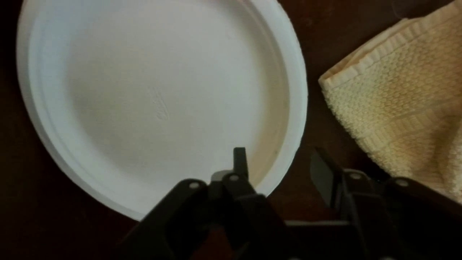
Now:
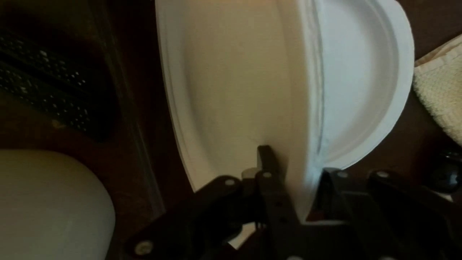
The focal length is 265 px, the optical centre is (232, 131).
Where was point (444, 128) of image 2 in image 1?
[368, 153]
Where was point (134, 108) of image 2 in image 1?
out of view
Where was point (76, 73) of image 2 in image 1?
out of view
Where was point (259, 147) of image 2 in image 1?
moved
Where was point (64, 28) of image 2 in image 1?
out of view
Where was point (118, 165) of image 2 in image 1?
out of view
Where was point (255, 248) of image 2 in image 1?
on the gripper
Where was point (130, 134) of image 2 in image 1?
out of view
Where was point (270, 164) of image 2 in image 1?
on the gripper
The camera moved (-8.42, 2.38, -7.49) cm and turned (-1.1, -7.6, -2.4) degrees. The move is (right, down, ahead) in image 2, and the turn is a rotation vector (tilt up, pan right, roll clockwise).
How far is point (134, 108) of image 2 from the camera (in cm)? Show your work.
Same point in image 1: out of view, so can't triangulate
Depth by eye ≈ 27.4 cm
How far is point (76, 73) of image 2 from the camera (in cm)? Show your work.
Same point in image 1: out of view, so can't triangulate
Depth by eye ≈ 23.8 cm
